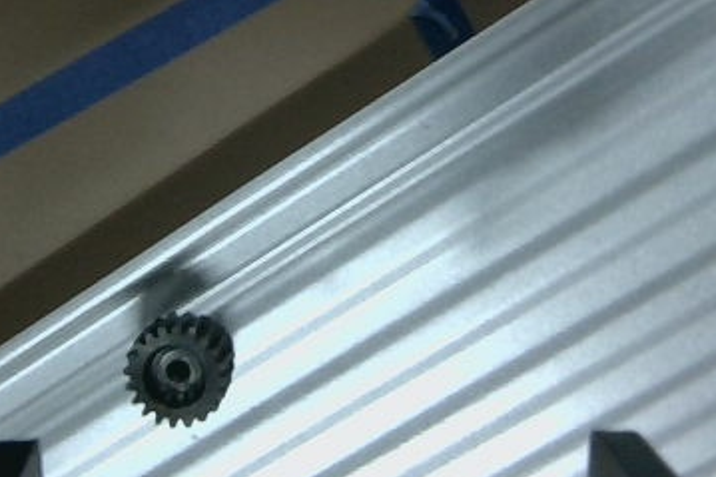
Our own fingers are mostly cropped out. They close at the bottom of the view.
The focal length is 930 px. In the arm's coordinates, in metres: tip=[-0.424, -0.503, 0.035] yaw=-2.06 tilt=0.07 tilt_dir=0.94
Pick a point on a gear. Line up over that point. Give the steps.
Gear: at (178, 370)
Where the gripper would land: (308, 376)
Offset right in the image ~ -0.027 m
Offset up in the image ~ 0.004 m
Image right, in the arm's axes = (cos(yaw), sin(yaw)) = (cos(-2.06), sin(-2.06)) = (-0.470, -0.883)
Image up, in the arm's axes = (-sin(yaw), cos(yaw)) = (0.883, -0.470)
Move = offset right * image right + offset up * image up = -0.027 * (-0.470, -0.883) + 0.004 * (0.883, -0.470) = (0.016, 0.022) m
New position = tip + move = (-0.424, -0.503) + (0.016, 0.022) = (-0.408, -0.481) m
Length of the move = sqrt(0.016**2 + 0.022**2) = 0.027 m
Lined up already (within 0.02 m)? 0.027 >= 0.02, so no
